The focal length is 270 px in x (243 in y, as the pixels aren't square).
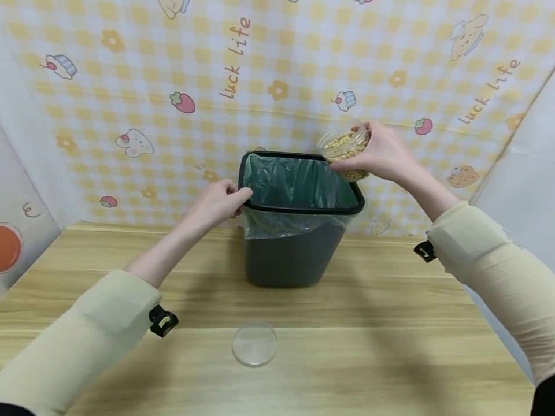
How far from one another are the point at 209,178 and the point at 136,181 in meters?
0.163

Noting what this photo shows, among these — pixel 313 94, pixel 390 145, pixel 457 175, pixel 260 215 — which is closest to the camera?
pixel 390 145

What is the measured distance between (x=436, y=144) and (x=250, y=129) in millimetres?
430

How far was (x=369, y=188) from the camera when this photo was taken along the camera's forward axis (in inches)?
25.98

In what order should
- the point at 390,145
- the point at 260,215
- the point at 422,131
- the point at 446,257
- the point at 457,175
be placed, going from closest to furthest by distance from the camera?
the point at 446,257, the point at 390,145, the point at 260,215, the point at 422,131, the point at 457,175

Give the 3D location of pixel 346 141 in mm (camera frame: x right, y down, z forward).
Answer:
(116, -125, 448)

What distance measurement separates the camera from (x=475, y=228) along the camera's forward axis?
285 mm

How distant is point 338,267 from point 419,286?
20.1 cm

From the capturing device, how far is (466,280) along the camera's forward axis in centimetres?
31.6

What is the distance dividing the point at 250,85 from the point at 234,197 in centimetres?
25.7

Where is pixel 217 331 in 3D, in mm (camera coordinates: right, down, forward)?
(-111, 257, 510)

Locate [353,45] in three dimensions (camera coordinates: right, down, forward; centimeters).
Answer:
(13.5, -31.9, 47.1)

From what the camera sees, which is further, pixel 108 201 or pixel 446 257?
pixel 108 201

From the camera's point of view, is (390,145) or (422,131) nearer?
(390,145)

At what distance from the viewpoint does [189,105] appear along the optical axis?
0.523 metres

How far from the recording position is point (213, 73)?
1.596 feet

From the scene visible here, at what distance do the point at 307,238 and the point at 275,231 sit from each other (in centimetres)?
10.3

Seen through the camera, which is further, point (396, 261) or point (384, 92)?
point (396, 261)

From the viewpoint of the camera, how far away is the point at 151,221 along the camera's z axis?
0.726 m

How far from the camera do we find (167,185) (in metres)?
0.655

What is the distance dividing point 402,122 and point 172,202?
1.885ft

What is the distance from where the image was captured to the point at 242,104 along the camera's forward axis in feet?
1.726

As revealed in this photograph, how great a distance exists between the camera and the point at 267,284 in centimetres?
59.4
